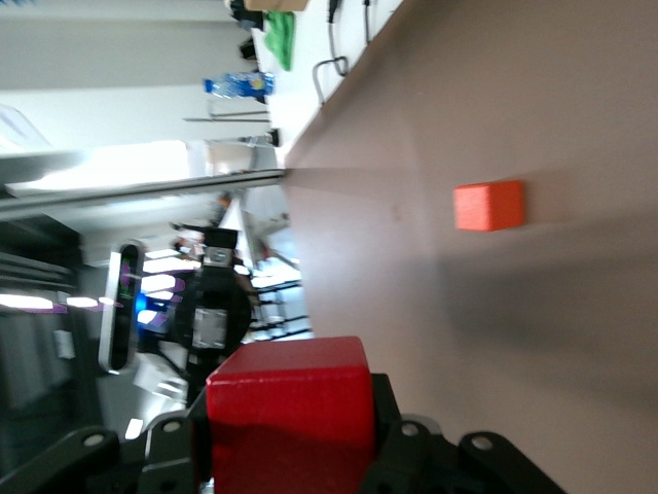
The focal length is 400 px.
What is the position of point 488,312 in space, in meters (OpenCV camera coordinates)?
(0.196, 0.079, 0.495)

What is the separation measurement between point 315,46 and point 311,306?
0.708m

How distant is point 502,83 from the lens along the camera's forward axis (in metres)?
0.422

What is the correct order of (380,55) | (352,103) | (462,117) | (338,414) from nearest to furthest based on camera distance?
(338,414) → (462,117) → (380,55) → (352,103)

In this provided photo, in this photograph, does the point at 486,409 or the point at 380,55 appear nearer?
the point at 486,409

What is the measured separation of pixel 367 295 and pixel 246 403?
0.706m

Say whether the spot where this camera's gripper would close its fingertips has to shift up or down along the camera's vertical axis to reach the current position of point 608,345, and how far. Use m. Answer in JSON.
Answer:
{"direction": "down", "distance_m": 0.028}

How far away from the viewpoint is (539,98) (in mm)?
383

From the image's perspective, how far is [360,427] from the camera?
0.123 meters

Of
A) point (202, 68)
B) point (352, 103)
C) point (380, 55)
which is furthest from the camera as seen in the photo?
point (202, 68)

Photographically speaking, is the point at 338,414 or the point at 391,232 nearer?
the point at 338,414

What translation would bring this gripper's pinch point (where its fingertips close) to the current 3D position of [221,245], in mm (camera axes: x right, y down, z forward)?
(-86, -63, 186)

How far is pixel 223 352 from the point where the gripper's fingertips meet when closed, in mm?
167

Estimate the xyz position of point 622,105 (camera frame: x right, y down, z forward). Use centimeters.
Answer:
(23.3, -11.4, 31.5)

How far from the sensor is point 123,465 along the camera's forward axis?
106 mm

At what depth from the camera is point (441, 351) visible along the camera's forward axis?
0.605 metres

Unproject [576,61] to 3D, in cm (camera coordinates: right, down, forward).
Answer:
(21.4, -16.4, 34.5)

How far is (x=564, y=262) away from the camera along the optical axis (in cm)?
38.6

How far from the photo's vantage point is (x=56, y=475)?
95mm

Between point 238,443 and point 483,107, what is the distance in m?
0.443

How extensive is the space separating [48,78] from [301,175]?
2.037m

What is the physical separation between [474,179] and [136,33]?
2595 millimetres

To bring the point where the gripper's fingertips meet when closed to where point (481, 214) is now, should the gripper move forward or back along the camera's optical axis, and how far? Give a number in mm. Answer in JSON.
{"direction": "forward", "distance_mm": 247}

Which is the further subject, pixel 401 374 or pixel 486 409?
pixel 401 374

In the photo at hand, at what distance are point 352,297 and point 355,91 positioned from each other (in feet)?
1.426

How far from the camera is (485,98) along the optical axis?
44.6 cm

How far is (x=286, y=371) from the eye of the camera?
0.411 ft
